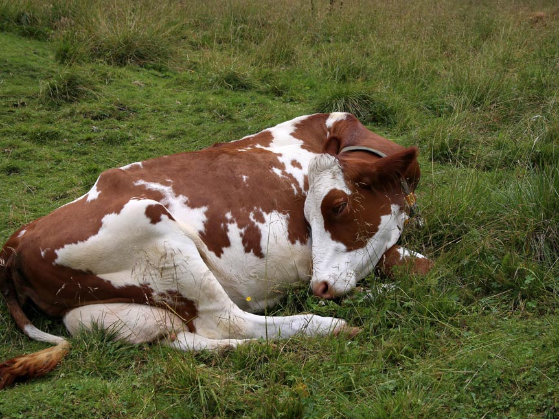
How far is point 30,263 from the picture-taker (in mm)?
3512

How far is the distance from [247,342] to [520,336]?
57.4 inches

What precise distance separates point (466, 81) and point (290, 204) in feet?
11.6

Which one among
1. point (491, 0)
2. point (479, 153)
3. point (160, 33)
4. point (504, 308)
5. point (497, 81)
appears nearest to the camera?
point (504, 308)

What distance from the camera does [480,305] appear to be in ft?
11.4

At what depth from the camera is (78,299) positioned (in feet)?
11.5

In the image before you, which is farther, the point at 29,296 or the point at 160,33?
the point at 160,33

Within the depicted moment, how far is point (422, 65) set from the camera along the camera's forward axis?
7.29 m

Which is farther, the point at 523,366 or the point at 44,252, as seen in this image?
the point at 44,252

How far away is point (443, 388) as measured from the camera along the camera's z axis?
275cm

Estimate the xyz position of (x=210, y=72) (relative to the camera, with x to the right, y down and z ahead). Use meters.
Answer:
(-0.87, -1.74, 7.53)

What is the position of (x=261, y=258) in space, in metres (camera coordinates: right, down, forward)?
(-0.11, 0.30, 3.70)

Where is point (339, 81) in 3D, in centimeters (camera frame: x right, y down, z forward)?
(73, -157, 719)

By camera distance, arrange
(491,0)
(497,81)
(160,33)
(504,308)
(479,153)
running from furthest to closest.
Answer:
(491,0) > (160,33) > (497,81) > (479,153) > (504,308)

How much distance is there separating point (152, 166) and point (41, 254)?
2.92ft

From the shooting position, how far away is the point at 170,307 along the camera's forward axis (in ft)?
11.2

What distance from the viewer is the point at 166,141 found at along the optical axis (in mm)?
6016

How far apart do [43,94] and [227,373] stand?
16.0ft

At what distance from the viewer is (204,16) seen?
30.4 ft

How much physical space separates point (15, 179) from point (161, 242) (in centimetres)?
247

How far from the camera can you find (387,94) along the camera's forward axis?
6.62m

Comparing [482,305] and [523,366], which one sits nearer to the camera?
[523,366]

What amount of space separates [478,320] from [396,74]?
14.7 ft
